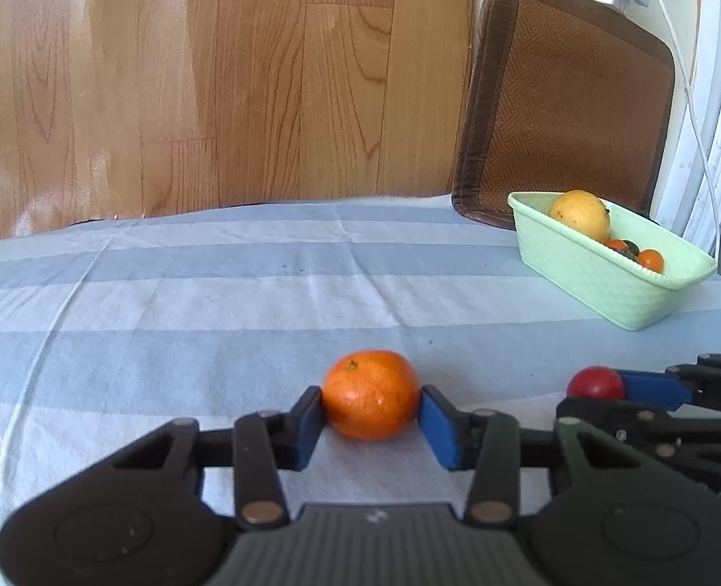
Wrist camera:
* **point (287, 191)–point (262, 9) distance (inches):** 8.2
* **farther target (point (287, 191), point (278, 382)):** point (287, 191)
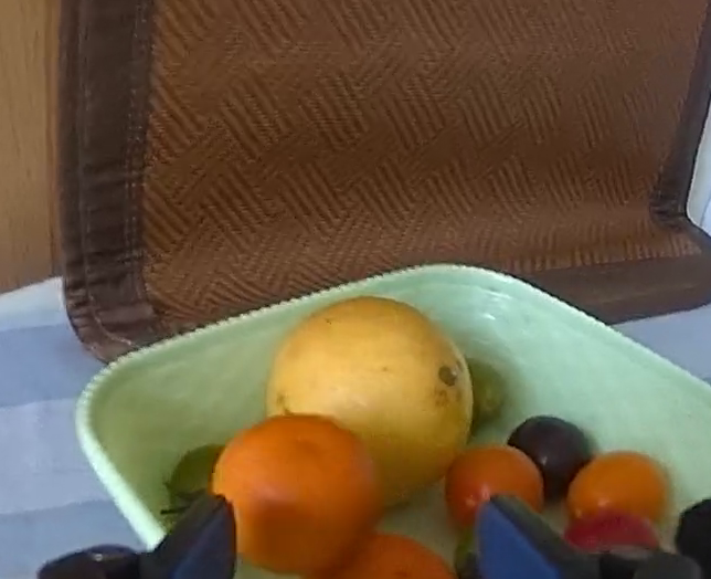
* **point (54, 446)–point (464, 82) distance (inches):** 9.7
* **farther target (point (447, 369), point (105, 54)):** point (105, 54)
